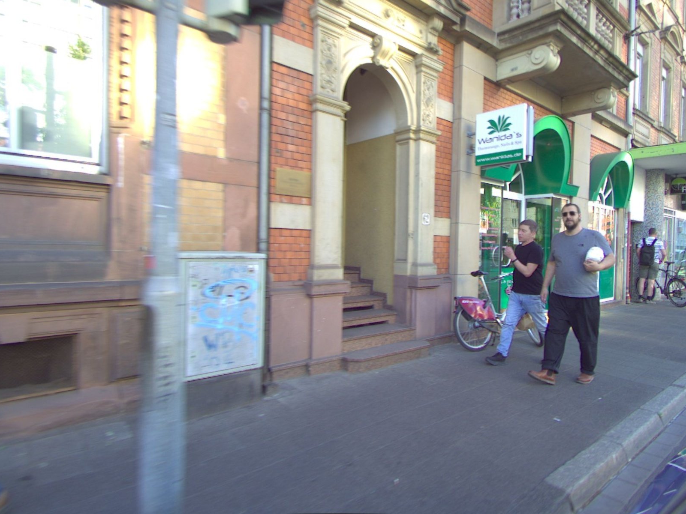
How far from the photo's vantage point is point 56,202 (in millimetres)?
3212

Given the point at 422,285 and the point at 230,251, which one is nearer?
the point at 230,251

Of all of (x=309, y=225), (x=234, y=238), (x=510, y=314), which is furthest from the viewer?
(x=510, y=314)

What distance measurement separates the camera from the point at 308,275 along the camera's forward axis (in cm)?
458

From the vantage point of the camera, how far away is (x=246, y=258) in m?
3.63

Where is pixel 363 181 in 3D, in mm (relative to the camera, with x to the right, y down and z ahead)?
(312, -1085, 6386)

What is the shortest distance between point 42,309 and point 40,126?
4.49ft

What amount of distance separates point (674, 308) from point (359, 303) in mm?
8710

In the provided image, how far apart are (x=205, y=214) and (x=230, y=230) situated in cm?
28

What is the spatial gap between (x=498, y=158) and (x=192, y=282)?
4359mm

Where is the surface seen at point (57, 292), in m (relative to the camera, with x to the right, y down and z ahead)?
(-2.04, 0.25, 3.03)

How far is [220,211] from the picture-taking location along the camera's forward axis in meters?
3.91

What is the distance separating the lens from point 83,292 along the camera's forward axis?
314 centimetres

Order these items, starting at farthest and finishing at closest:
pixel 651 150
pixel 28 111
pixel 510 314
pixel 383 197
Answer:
1. pixel 651 150
2. pixel 383 197
3. pixel 510 314
4. pixel 28 111

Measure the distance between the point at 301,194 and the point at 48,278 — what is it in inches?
92.2

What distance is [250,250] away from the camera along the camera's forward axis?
4.14 meters

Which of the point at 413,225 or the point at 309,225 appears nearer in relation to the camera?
the point at 309,225

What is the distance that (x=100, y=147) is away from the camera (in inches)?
137

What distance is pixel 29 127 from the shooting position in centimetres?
319

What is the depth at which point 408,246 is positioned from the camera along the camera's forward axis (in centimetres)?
567

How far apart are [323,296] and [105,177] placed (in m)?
2.31

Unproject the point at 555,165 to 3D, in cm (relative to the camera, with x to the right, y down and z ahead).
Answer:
(404, -168, 810)
